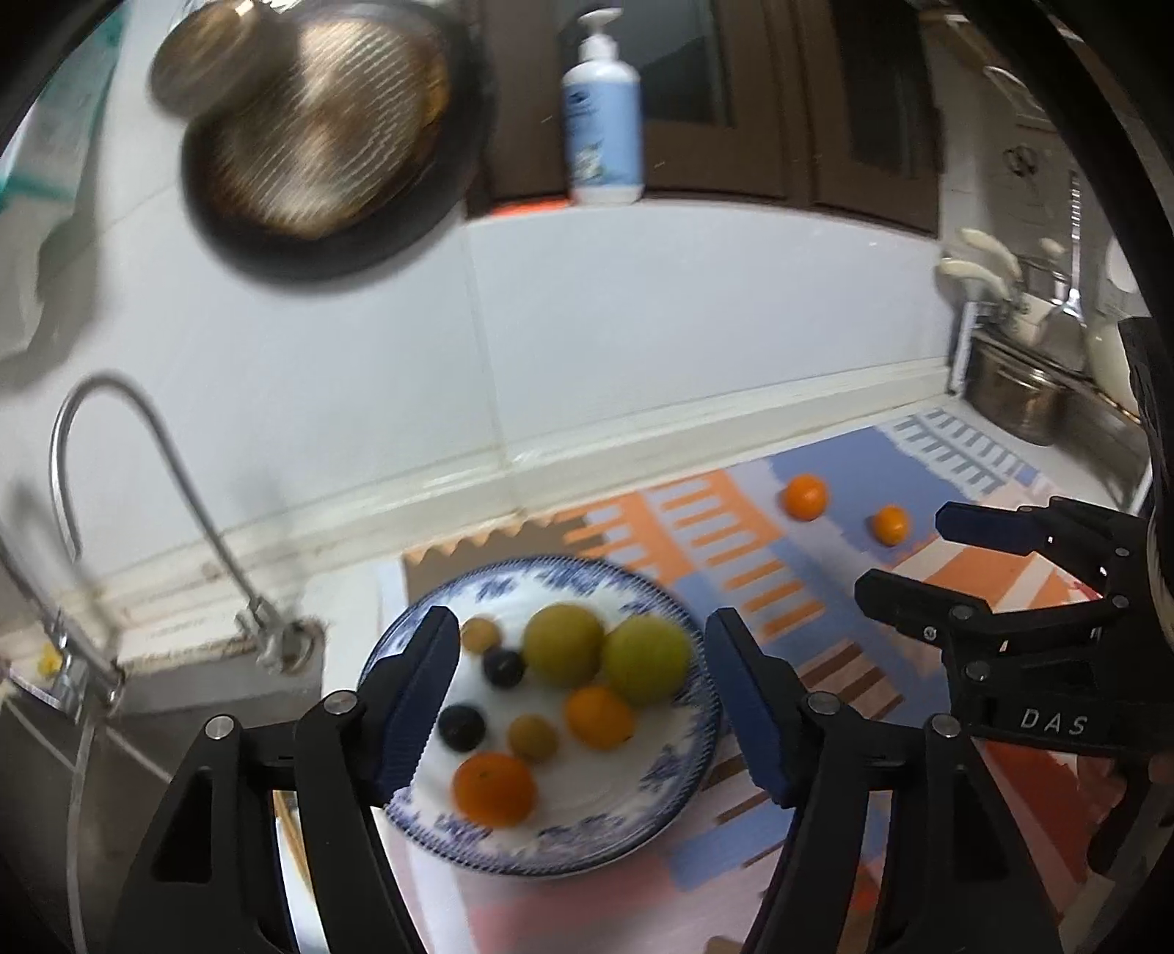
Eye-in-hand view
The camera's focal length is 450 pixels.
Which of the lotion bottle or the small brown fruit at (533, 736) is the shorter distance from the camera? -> The small brown fruit.
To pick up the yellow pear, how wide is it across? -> Approx. 4.4 cm.
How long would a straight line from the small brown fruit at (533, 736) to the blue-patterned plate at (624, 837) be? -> Approx. 7.1 cm.
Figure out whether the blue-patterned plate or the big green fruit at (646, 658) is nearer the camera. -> The blue-patterned plate.
